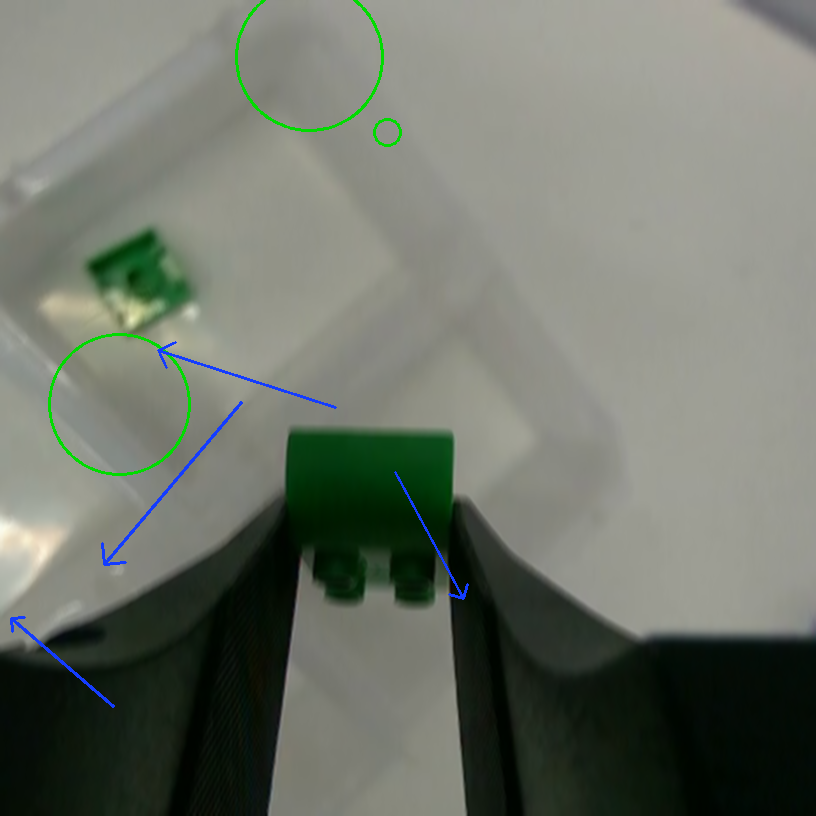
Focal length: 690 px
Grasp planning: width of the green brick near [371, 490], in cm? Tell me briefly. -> The width of the green brick near [371, 490] is 3.0 centimeters.
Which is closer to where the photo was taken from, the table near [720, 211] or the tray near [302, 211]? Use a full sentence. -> Comparing how far the table near [720, 211] and the tray near [302, 211] are from the camera, the nearer is the tray.
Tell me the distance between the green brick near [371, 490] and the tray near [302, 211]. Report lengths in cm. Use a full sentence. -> The actual distance between the green brick near [371, 490] and the tray near [302, 211] is close to 22.9 centimeters.
